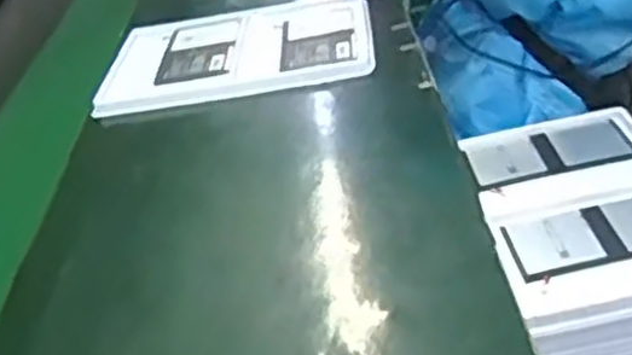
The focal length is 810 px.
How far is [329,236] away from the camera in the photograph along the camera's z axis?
2.121 ft

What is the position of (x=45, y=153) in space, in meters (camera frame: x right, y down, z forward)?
(-0.325, -0.027, 1.005)

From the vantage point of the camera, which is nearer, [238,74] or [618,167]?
[618,167]

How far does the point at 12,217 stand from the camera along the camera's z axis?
2.976ft

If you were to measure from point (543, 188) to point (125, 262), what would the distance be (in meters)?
0.42

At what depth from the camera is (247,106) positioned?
892 mm

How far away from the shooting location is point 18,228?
2.944 feet

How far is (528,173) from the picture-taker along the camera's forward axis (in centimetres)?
85.4

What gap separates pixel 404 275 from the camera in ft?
1.99

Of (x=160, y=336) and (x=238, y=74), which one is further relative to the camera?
(x=238, y=74)

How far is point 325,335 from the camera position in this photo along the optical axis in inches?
21.45

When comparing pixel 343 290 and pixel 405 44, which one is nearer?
pixel 343 290

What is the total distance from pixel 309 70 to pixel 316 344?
444 mm

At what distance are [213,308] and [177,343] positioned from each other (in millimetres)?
42

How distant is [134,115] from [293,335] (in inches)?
17.88

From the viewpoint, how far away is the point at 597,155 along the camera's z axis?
862mm

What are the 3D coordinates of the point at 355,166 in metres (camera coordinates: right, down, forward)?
(0.036, -0.010, 0.729)

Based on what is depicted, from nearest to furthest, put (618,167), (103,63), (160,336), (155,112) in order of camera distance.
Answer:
(160,336)
(618,167)
(155,112)
(103,63)

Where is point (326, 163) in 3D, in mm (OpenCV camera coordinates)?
(10, -12, 734)

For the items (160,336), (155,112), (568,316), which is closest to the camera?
(160,336)

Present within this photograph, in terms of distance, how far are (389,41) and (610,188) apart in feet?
1.05

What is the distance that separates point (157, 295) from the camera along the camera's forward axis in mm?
611

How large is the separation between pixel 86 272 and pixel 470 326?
304 mm
